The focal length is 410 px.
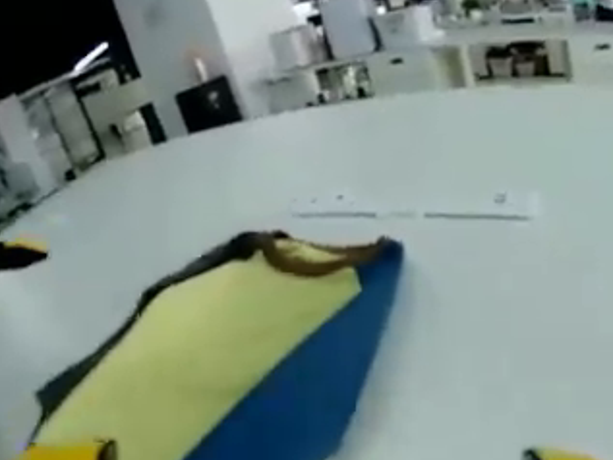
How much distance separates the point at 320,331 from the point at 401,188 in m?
0.275

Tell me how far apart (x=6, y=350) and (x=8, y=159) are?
556.7 centimetres

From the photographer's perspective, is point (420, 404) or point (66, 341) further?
point (66, 341)

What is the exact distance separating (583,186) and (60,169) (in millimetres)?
6137

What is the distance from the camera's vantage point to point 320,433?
0.207m

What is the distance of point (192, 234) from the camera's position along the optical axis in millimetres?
565

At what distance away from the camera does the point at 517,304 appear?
0.871 feet

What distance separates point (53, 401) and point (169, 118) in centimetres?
320.8

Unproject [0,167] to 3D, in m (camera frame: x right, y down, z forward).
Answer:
(-4.179, -0.949, 4.395)

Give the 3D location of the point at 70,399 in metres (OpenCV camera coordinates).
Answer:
(-0.187, 0.129, 0.261)

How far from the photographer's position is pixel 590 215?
324mm

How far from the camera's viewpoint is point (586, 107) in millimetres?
578

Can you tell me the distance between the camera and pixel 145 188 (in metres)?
0.918

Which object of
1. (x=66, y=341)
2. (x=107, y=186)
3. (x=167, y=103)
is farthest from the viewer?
(x=167, y=103)

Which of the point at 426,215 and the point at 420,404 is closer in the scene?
the point at 420,404

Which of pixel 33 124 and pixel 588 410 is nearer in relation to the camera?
pixel 588 410

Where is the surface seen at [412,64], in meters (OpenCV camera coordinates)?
(0.601, -0.955, 2.143)

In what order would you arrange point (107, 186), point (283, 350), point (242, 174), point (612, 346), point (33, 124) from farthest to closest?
point (33, 124), point (107, 186), point (242, 174), point (283, 350), point (612, 346)

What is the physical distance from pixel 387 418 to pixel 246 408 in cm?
8.3

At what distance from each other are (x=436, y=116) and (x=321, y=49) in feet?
6.911

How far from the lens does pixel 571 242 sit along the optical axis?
301mm

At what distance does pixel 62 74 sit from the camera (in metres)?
4.943

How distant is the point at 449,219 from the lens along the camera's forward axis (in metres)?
0.396
